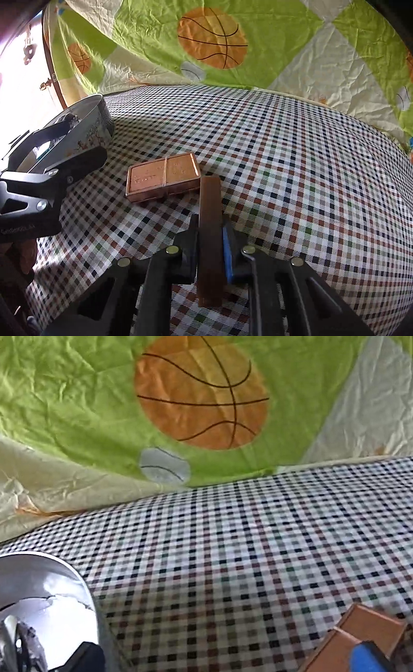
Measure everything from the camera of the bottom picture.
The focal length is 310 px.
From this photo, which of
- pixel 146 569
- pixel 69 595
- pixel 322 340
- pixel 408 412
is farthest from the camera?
pixel 408 412

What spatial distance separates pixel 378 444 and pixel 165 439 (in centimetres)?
31.6

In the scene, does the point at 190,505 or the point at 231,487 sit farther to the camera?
the point at 231,487

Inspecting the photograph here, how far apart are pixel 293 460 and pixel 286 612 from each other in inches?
10.31

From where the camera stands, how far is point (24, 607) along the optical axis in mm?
235

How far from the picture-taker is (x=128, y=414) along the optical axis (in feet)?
1.137

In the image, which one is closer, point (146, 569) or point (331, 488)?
point (146, 569)

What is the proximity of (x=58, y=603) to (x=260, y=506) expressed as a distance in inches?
9.31

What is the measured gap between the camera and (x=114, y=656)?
13.2 centimetres

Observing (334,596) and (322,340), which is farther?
(322,340)

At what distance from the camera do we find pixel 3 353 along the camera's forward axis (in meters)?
0.276

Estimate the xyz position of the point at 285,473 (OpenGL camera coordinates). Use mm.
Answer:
(112, 46, -424)

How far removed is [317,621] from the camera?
188mm

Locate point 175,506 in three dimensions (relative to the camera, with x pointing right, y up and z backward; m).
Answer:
(-0.038, -0.003, -0.376)

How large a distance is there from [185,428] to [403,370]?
0.327 metres

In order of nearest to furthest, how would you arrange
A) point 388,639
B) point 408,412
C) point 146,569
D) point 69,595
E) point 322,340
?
point 388,639
point 69,595
point 146,569
point 322,340
point 408,412

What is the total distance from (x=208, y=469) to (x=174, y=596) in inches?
8.41

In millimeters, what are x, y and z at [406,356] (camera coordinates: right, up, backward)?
(280, 232, -335)

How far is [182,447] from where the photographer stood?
385 millimetres

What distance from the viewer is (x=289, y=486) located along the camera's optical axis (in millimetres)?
388

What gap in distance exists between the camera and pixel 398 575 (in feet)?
0.691

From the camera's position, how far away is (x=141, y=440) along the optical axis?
0.372 m

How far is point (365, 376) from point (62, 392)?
1.270 feet
